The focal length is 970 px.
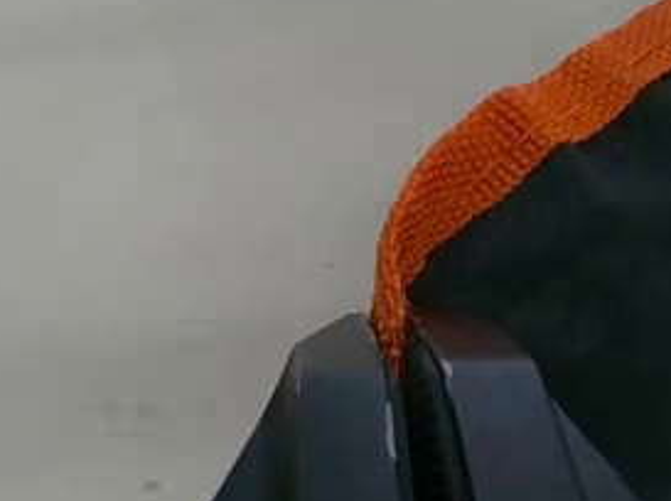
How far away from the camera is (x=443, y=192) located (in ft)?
0.372

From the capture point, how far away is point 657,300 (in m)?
0.113

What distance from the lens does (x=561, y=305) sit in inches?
4.40

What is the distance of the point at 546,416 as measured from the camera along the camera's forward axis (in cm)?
7.2

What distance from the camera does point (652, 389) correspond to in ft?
0.355

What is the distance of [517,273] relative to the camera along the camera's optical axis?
113 millimetres

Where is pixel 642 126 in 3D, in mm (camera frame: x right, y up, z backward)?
(40, 16, -129)

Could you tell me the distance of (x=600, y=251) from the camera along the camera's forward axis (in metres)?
0.115

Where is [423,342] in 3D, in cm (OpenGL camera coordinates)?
(0.7, -0.8, -8.0)

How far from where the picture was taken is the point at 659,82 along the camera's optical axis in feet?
0.439

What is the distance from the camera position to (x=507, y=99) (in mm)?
122
